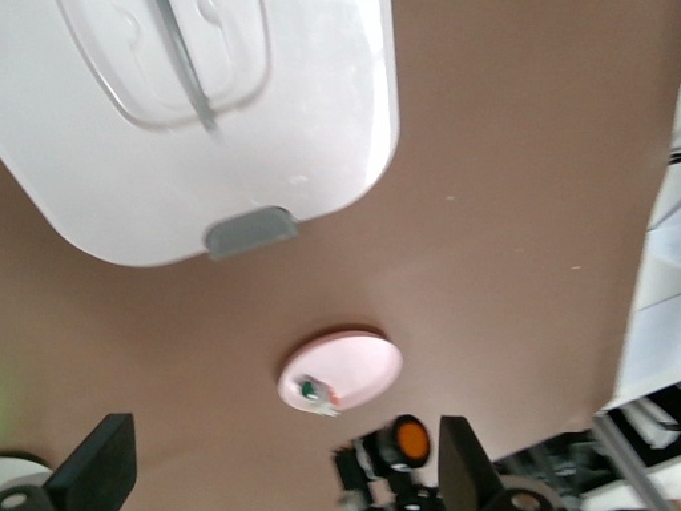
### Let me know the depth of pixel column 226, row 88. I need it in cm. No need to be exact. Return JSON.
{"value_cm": 29}

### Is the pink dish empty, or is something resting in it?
Something small, clear and green is resting in it.

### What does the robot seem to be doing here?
It seems to be handling small items around a dish on a table, though the exact task isn't clear.

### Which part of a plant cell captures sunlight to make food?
The chloroplast

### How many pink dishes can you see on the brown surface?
There is one pink dish on the brown surface.

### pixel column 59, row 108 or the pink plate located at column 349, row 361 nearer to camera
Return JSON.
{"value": "pixel column 59, row 108"}

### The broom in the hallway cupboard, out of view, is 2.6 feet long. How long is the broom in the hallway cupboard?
2.6 feet

